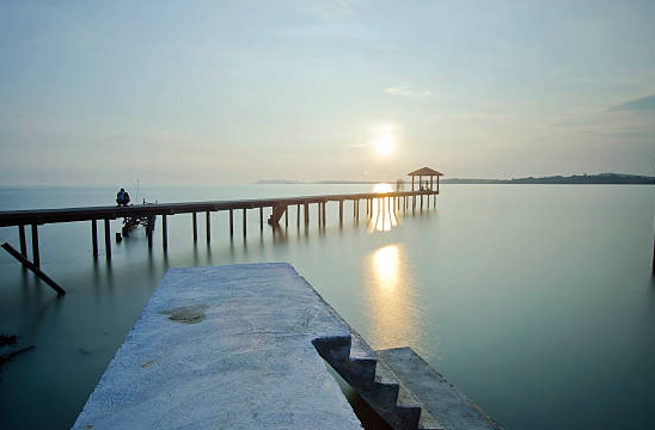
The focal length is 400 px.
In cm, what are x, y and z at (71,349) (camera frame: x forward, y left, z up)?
(664, 417, -219)

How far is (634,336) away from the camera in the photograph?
8.02m

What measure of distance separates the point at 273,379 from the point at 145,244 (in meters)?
18.6

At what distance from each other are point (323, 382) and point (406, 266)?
1271 cm

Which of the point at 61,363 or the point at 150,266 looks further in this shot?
the point at 150,266

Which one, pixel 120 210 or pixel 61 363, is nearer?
pixel 61 363

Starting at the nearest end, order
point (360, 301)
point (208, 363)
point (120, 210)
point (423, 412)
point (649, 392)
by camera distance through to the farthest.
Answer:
point (208, 363) → point (423, 412) → point (649, 392) → point (360, 301) → point (120, 210)

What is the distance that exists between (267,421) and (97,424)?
0.87 m

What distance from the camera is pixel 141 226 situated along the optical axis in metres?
28.1

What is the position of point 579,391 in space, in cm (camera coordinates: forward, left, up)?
(567, -359, -251)

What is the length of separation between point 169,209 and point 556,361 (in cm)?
1274

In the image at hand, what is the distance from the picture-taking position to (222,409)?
7.20ft

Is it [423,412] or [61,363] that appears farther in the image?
[61,363]

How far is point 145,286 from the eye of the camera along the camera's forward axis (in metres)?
11.1

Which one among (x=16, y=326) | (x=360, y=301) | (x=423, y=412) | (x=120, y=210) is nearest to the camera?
(x=423, y=412)

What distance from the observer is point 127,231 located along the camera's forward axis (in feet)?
72.3

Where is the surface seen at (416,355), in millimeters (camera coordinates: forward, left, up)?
(5676, -1264, -1990)

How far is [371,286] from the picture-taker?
38.7 ft

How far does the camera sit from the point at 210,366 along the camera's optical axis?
8.80ft

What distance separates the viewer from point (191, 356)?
283cm

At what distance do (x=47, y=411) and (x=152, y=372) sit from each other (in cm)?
339

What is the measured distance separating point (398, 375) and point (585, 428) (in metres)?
2.36

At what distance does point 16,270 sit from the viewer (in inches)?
509
